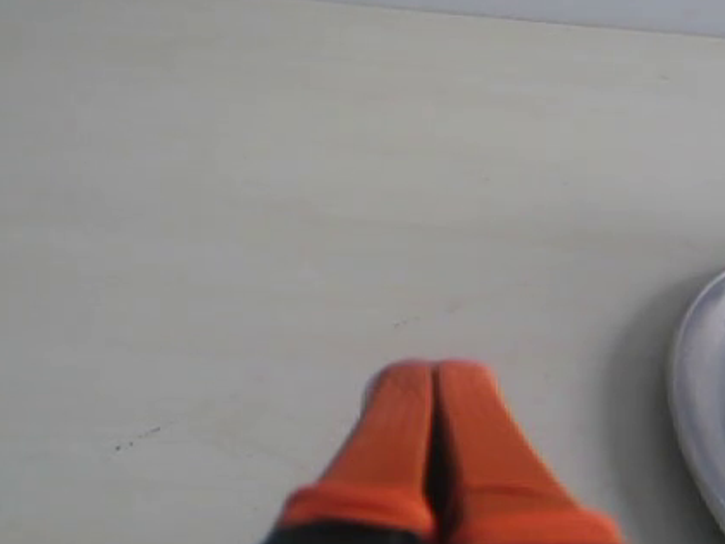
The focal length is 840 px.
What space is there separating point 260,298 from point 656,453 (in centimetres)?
18.2

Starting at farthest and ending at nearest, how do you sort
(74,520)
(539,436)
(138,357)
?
1. (138,357)
2. (539,436)
3. (74,520)

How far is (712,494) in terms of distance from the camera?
30.3 cm

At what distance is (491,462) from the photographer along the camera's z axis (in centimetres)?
9.0

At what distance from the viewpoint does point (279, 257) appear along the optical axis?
41.4cm

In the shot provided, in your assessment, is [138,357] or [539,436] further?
[138,357]

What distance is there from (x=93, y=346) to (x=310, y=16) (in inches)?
13.92

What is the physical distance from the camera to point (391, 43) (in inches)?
23.73

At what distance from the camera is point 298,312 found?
386 millimetres

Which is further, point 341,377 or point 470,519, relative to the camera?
point 341,377

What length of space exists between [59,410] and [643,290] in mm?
261

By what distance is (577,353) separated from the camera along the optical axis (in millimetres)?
369

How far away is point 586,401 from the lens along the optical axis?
0.35 m

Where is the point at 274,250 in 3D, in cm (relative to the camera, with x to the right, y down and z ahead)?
(-4.3, -1.1, 41.9)

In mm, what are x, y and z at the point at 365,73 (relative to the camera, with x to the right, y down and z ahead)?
(2, -134, 566)

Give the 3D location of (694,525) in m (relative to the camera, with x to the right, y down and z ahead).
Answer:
(0.119, 0.091, 0.305)

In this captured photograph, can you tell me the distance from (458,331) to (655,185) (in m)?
0.17

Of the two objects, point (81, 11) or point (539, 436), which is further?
point (81, 11)

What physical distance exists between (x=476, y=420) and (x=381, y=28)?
0.56 m

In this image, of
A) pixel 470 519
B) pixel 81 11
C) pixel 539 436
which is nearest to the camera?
pixel 470 519

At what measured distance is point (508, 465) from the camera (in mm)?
89

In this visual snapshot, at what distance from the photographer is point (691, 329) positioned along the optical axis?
0.37 meters
